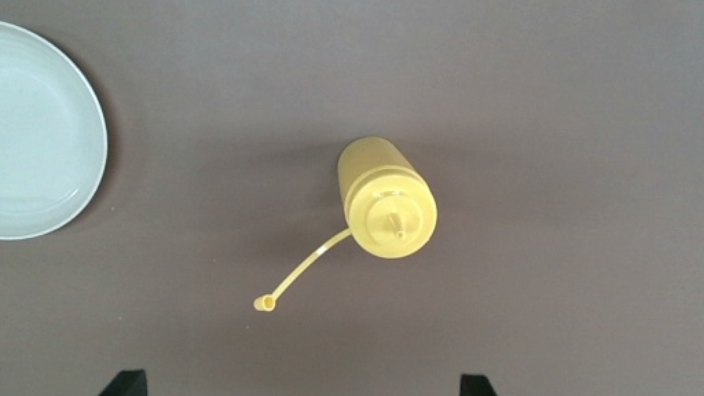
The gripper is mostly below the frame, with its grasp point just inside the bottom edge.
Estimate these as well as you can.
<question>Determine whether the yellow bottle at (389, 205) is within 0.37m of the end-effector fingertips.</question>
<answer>yes</answer>
